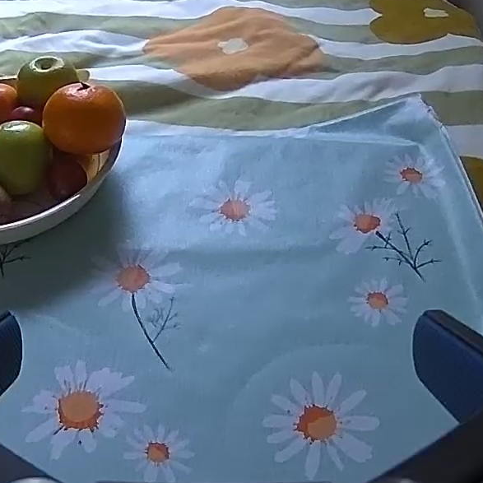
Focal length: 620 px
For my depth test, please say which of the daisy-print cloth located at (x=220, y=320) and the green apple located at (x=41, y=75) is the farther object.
green apple
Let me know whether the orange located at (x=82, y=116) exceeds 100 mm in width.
No
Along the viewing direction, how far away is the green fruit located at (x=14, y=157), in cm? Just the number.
43.2
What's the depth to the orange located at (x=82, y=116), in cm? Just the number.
43.5
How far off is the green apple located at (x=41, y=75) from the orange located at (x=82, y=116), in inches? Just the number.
2.8
